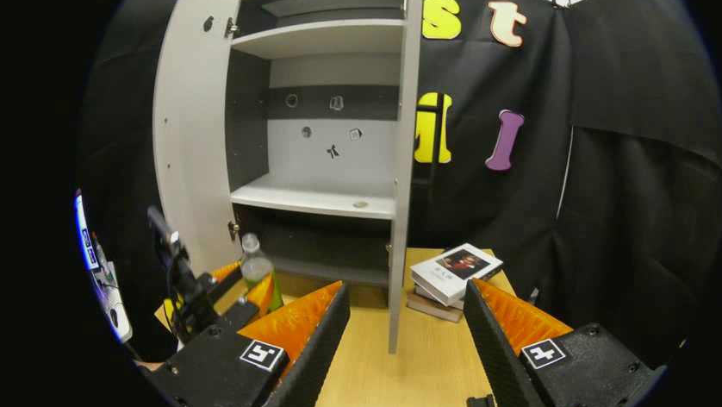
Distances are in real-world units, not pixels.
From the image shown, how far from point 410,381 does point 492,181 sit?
0.940m

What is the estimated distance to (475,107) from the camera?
2.969 ft

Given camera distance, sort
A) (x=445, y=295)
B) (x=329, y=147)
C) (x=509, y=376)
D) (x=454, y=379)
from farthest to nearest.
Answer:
(x=329, y=147)
(x=445, y=295)
(x=454, y=379)
(x=509, y=376)

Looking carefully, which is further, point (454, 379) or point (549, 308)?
point (549, 308)

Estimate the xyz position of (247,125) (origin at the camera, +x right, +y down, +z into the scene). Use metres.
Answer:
(-0.350, -0.257, 0.692)

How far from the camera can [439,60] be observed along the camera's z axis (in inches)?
33.39

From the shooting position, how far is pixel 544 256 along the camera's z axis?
1095mm

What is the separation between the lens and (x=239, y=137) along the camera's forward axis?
2.196ft

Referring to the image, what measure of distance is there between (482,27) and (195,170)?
1.180 meters

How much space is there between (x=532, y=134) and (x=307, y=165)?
0.929m

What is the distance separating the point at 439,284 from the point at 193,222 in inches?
24.92

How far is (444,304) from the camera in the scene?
0.574 m

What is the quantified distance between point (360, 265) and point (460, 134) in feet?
2.299

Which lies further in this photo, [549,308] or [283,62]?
[549,308]

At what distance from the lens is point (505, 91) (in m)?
0.856

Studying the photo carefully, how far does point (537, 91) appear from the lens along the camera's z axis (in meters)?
0.831

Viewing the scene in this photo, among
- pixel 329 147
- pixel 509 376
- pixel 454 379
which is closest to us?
pixel 509 376

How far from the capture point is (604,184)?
663mm

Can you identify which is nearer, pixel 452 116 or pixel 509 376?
pixel 509 376

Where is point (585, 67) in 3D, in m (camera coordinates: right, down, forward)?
(0.923, -0.669, 0.606)

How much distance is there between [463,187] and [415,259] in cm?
42.0

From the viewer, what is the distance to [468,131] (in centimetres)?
95.1

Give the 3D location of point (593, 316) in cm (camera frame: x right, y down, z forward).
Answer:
(94.5, 57.5, 62.7)
